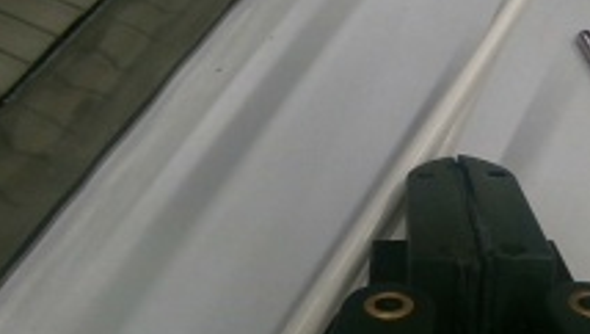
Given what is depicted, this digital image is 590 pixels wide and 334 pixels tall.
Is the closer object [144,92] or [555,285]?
[555,285]

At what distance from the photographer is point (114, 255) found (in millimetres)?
138

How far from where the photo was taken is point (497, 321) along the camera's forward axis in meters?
0.071

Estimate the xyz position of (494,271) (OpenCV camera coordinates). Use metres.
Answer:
(0.025, 0.013, 0.071)

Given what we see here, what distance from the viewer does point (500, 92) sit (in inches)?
5.48

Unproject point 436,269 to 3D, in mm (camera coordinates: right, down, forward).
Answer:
(18, 13, 73)

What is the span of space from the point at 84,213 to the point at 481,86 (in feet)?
0.316

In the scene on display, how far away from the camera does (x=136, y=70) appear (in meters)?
0.144

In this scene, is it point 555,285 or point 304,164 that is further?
point 304,164

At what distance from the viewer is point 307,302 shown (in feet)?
0.402

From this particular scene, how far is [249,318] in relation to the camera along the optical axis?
0.124m

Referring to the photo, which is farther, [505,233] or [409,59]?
[409,59]

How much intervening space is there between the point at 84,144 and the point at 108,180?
1.1cm

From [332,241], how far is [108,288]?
4.8 cm

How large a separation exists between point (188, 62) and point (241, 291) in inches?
2.52

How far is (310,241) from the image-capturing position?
0.426ft

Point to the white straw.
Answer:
[403,164]

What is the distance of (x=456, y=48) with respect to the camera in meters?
0.148
